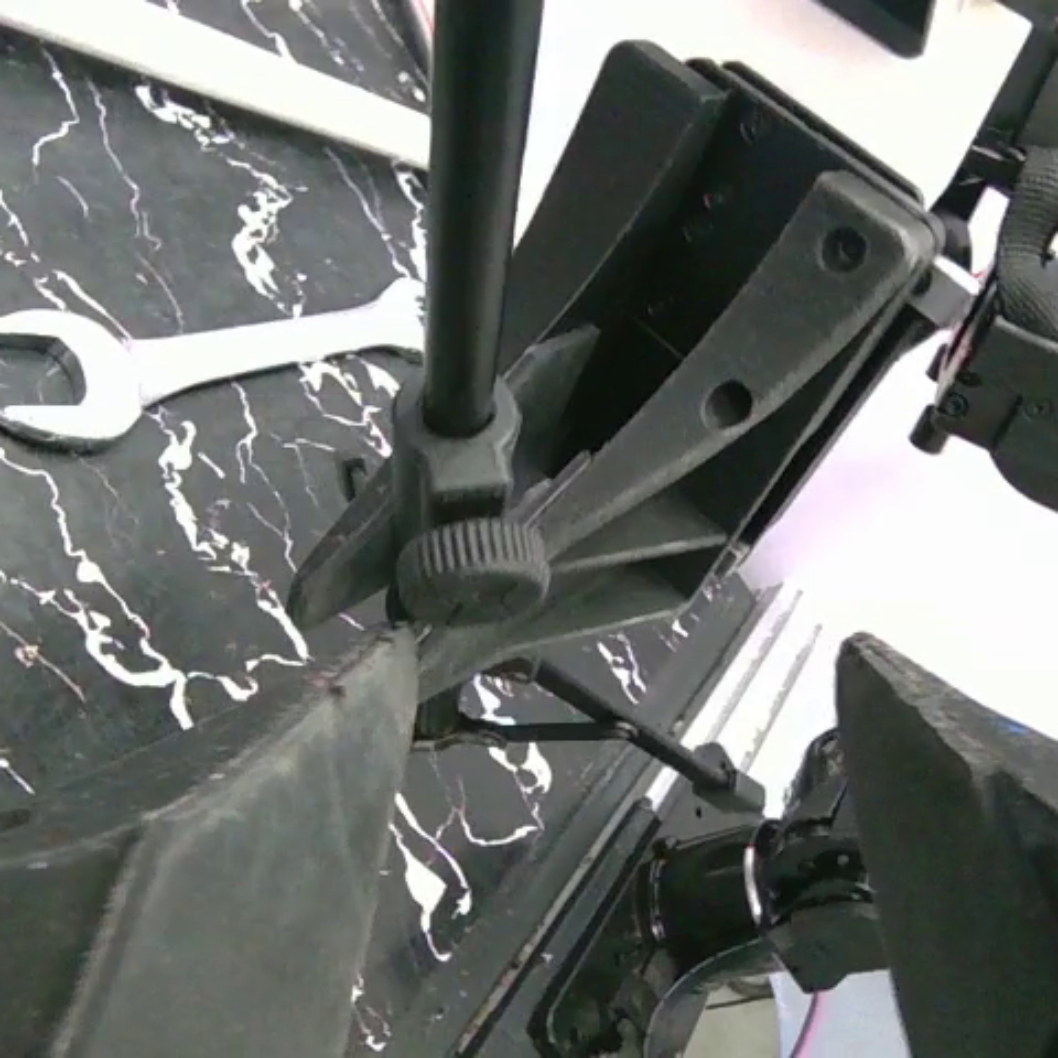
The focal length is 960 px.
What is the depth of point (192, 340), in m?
0.35
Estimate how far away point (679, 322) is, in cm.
19.0
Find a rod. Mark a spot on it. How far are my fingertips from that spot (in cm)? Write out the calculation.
Where the fingertips would meet: pixel (619, 651), depth ≈ 14.9 cm
Rod: pixel (455, 397), depth ≈ 13.4 cm
Forward = object depth - fingertip depth = 13.4 - 14.9 = -1.5 cm
Right of the fingertips ≈ -2.3 cm
Down from the fingertips ≈ -3.7 cm
Total distance = sqrt(forward^2 + right^2 + down^2) = sqrt((-1.5)^2 + (-2.3)^2 + (-3.7)^2) = 4.6 cm
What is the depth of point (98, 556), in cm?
29.3
